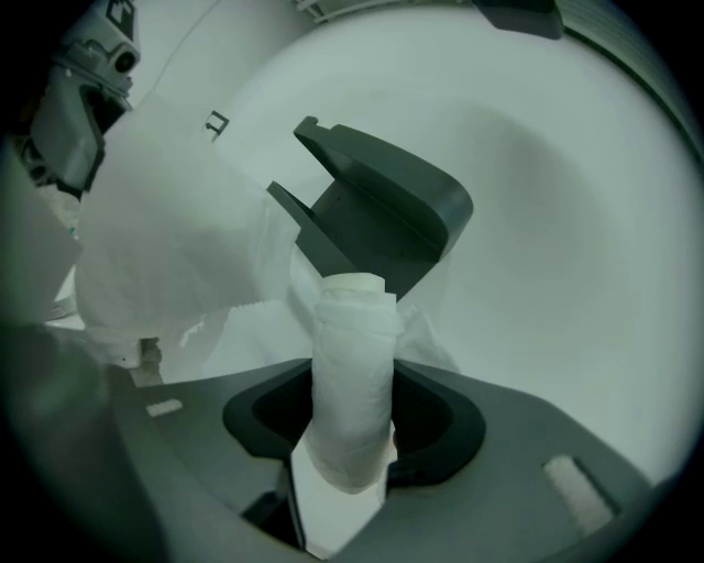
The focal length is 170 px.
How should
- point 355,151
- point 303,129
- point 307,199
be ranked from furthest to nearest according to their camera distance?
point 307,199, point 303,129, point 355,151

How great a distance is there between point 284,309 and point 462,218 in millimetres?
220

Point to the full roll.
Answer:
(165, 242)

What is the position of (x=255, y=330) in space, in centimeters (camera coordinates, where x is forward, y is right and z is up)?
(23.8, -15.6, -8.2)

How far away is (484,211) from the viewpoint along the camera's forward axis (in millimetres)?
122

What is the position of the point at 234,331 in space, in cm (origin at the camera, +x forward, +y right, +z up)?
(26.1, -21.8, -9.7)

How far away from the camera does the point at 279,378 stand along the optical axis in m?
0.06

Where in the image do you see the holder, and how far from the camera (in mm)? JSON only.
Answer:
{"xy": [378, 214], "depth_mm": 172}

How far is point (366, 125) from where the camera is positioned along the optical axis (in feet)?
0.59

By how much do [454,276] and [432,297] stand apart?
0.03 metres

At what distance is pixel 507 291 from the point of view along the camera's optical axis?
0.11 meters

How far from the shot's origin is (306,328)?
205 mm

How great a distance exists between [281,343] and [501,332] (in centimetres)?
25.8

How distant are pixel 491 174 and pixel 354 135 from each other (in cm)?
13.9

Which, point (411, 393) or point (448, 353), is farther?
point (448, 353)

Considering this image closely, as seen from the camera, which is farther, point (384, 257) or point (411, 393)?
point (384, 257)

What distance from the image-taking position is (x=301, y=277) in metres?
0.21

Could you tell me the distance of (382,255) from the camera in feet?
0.54

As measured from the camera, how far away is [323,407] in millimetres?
74
